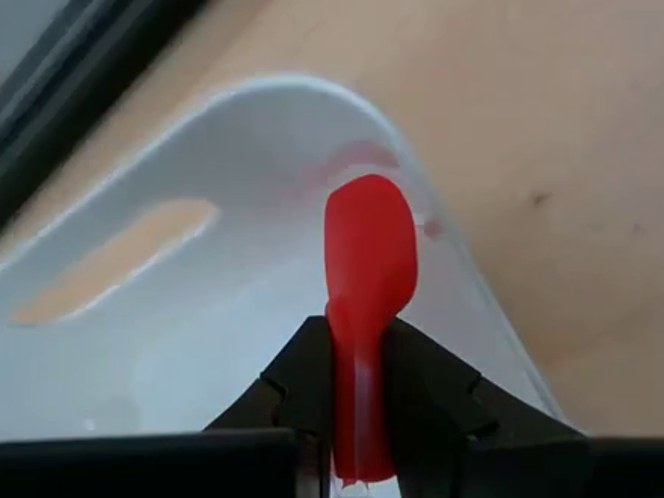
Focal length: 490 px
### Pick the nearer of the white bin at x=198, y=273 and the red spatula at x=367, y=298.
the red spatula

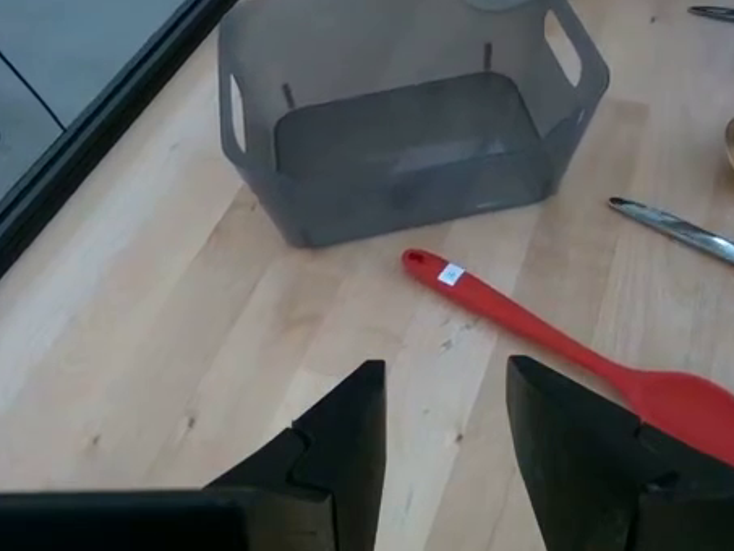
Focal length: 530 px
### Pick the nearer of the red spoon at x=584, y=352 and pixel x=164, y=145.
the red spoon at x=584, y=352

